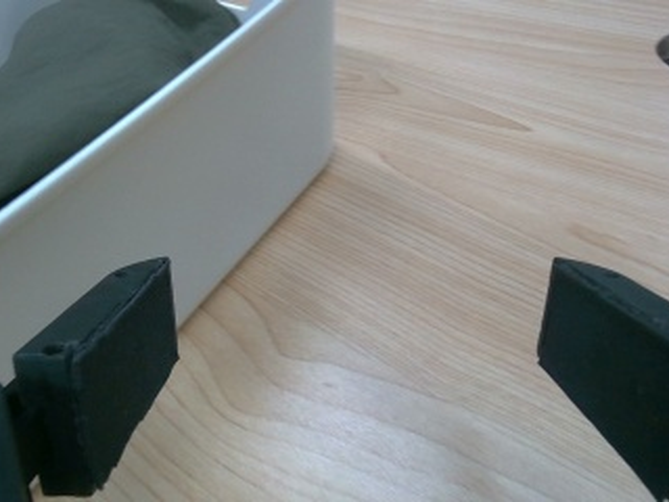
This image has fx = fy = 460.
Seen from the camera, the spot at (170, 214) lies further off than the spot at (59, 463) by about 7.4 cm.
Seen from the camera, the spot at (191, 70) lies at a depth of 12.1 cm.
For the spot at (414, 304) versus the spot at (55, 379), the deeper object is the spot at (414, 304).
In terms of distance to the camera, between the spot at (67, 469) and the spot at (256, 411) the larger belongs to the spot at (256, 411).
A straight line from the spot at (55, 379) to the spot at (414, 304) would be 13.4 cm long.
